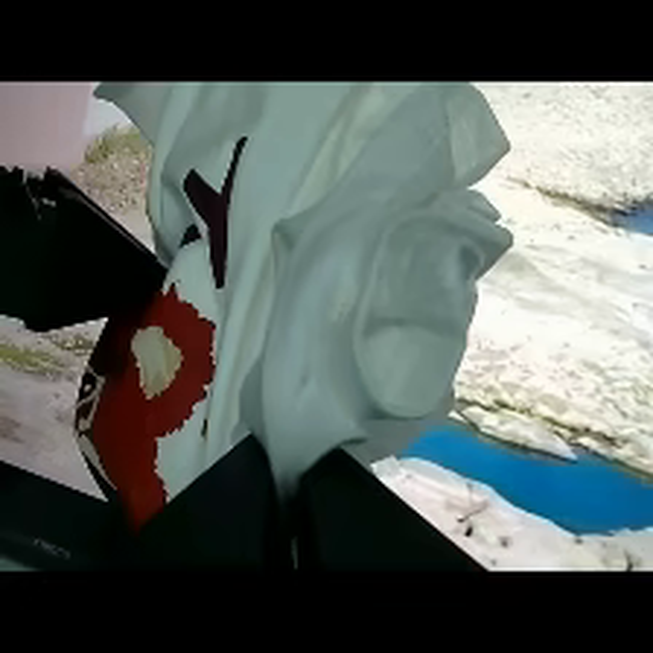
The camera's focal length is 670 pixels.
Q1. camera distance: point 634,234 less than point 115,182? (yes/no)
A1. yes

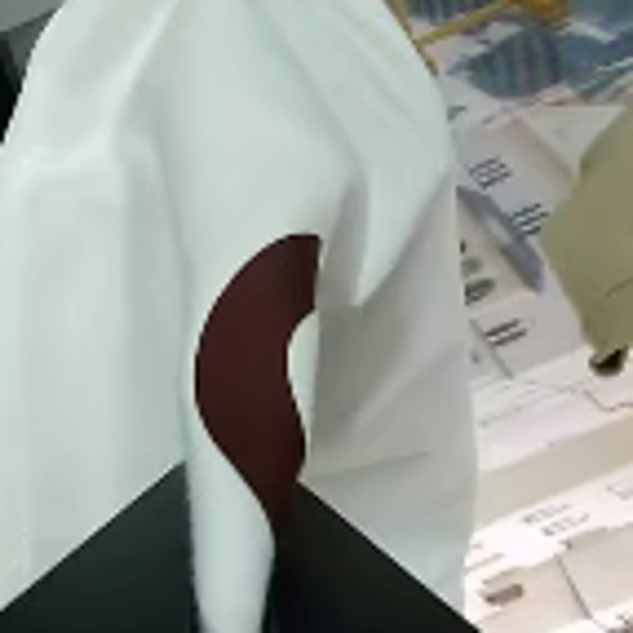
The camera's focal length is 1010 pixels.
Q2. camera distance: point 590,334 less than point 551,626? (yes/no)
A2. no

